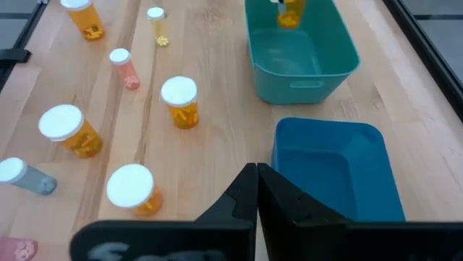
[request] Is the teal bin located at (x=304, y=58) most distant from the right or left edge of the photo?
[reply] left
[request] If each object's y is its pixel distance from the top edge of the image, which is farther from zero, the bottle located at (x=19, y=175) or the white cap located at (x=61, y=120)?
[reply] the bottle
